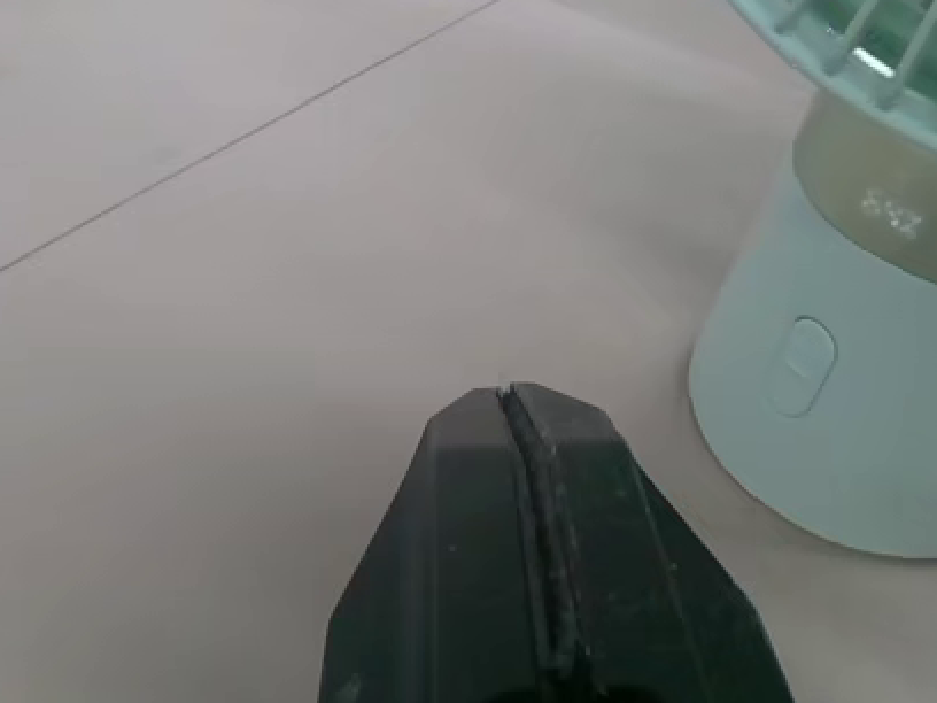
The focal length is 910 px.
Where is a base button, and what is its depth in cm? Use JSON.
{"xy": [802, 361], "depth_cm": 17.2}
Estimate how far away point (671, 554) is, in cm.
6.7
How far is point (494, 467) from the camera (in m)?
0.074
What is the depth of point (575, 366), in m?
0.216
